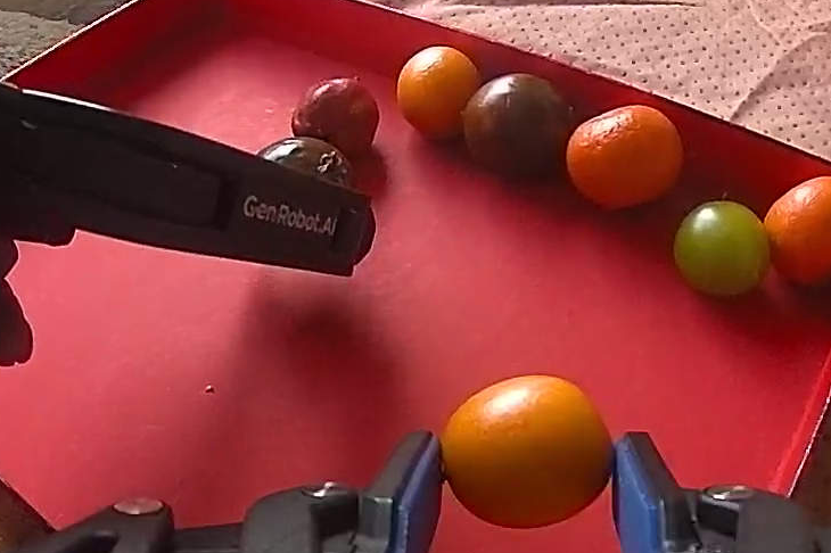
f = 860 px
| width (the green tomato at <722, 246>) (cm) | 3 |
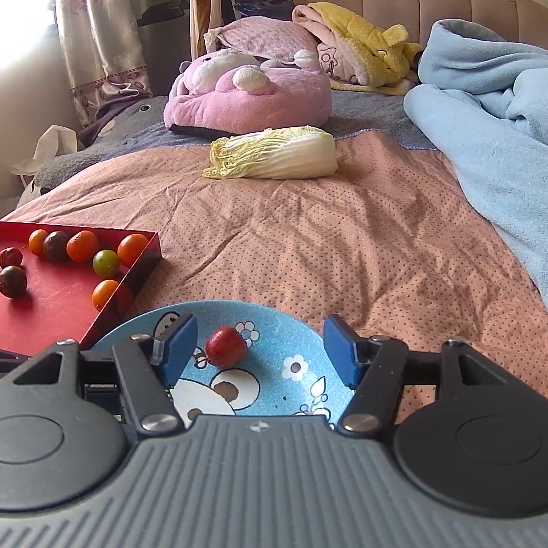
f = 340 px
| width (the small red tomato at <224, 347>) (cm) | 3 |
